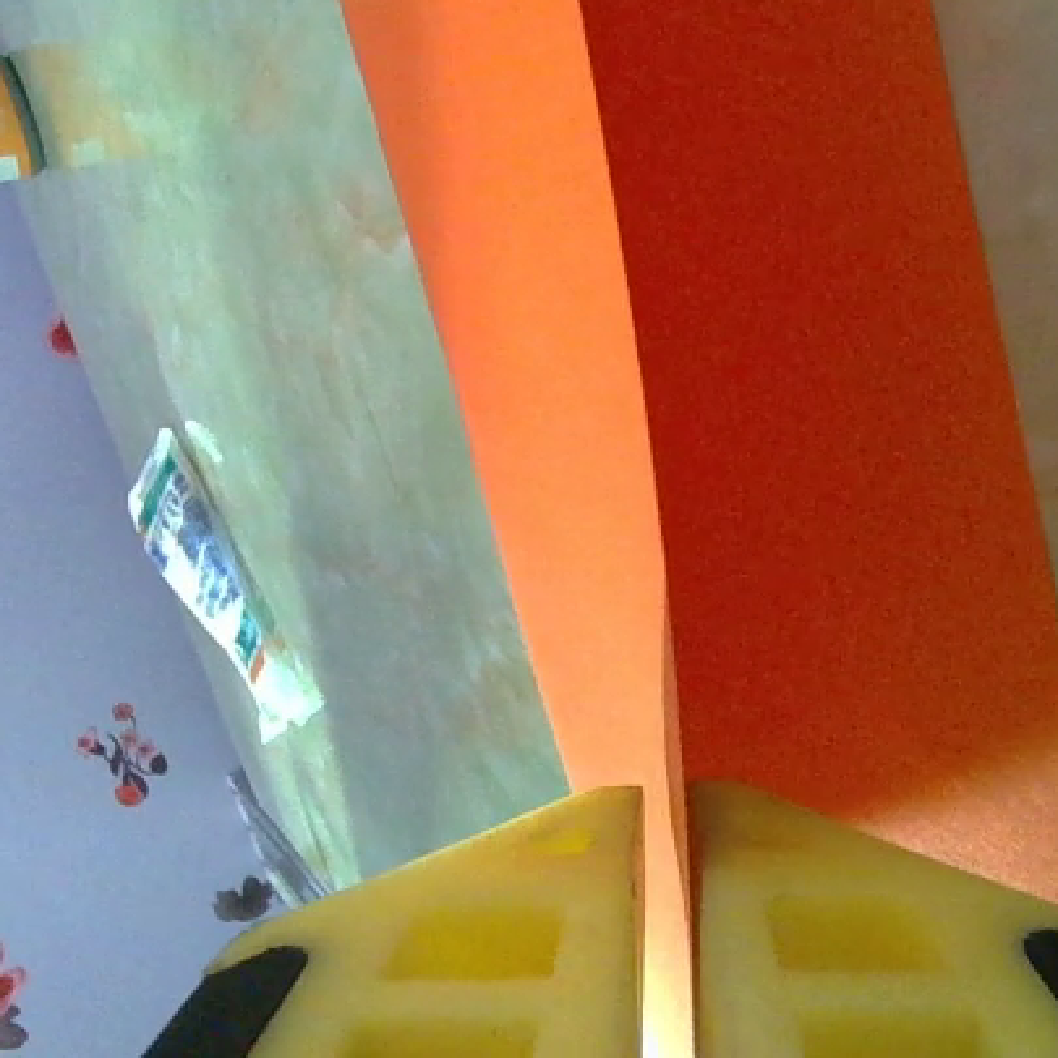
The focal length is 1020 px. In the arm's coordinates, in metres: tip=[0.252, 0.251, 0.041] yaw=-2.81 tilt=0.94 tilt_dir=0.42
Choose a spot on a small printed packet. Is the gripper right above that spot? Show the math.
Small printed packet: pixel (210, 573)
Going straight down, the gripper lands at: (788, 752)
Offset right in the picture ≈ -0.324 m
Offset up in the picture ≈ -0.166 m (measured parallel to the ground, though from here the point appears above the landing spot)
Picture right, in the arm's axes = (cos(yaw), sin(yaw)) = (cos(-2.81), sin(-2.81)) = (-0.946, -0.326)
Picture up, in the arm's axes = (-sin(yaw), cos(yaw)) = (0.326, -0.946)
Move = offset right · picture right + offset up · picture up = -0.324 · (-0.946, -0.326) + (-0.166) · (0.326, -0.946) = (0.252, 0.263) m
Target = tip + move = (0.252, 0.251) + (0.252, 0.263) = (0.504, 0.514) m
Distance to move = √(0.252² + 0.263²) = 0.364 m
Lined up (within 0.02 m)? 0.364 ≥ 0.02, so no
